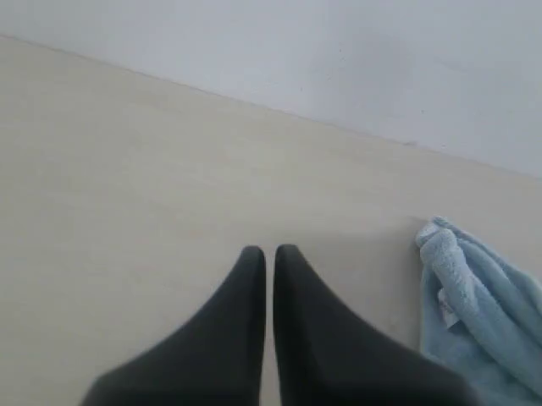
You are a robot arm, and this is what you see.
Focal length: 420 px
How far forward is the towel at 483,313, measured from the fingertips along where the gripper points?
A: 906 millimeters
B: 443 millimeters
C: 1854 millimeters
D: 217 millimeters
D: 217 millimeters
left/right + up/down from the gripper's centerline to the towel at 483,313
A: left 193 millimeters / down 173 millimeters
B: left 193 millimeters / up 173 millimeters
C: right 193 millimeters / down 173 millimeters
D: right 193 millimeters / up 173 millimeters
C: right 193 millimeters / down 173 millimeters
